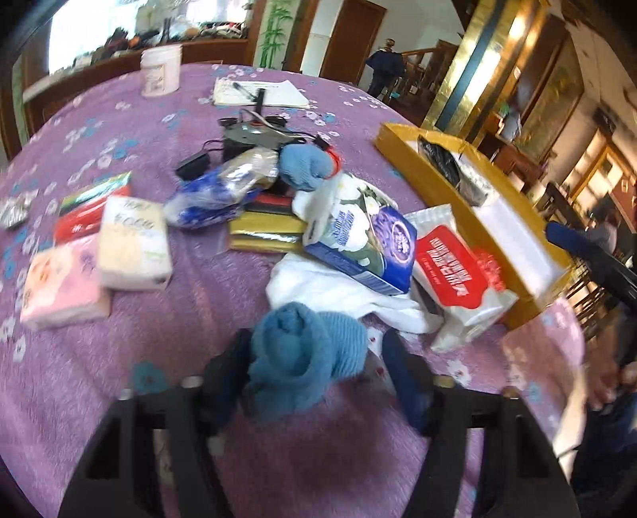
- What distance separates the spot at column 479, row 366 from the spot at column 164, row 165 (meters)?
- roughly 0.334 m
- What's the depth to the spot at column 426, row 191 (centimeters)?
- roughly 25.7 cm
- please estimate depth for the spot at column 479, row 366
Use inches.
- roughly 5.8 in
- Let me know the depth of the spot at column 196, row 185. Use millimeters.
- roughly 120 mm
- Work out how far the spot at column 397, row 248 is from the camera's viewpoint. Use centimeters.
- roughly 14.3 cm
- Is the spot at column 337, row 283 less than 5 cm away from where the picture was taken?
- no
